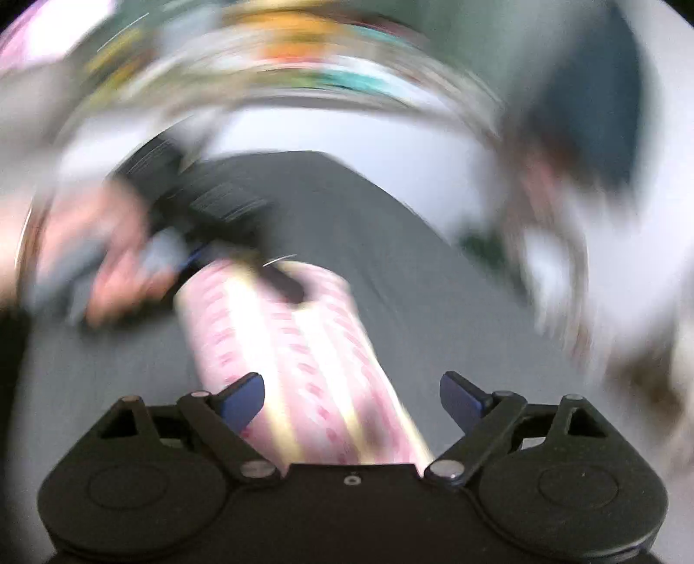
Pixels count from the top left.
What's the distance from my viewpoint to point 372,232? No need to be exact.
48 centimeters
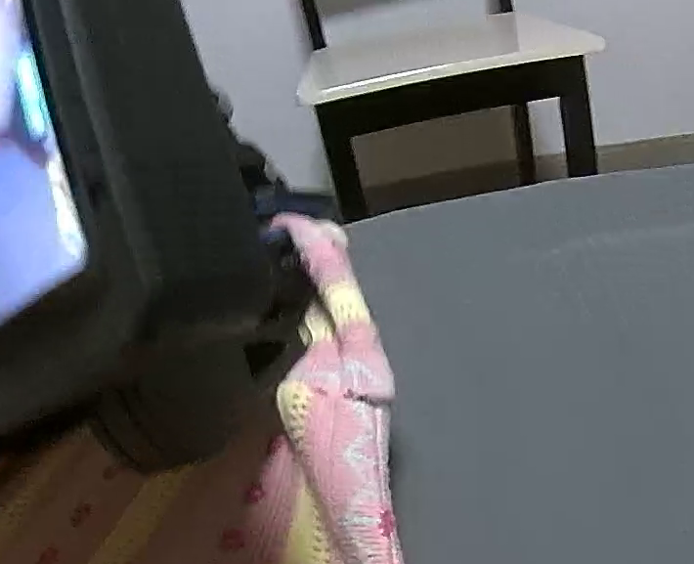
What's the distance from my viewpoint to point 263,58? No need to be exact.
152 centimeters
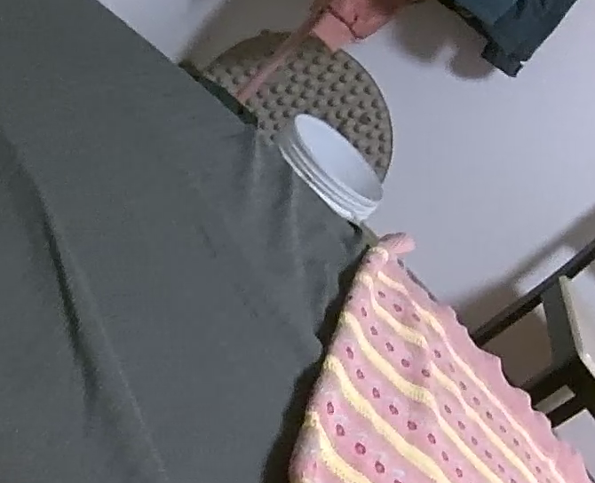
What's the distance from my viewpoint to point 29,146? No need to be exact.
33 centimeters
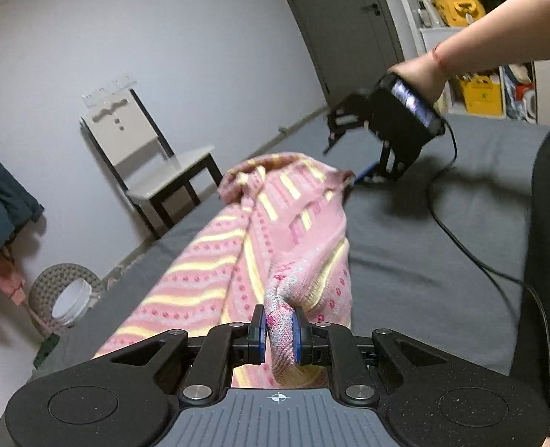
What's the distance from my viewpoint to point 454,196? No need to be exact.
34 centimeters
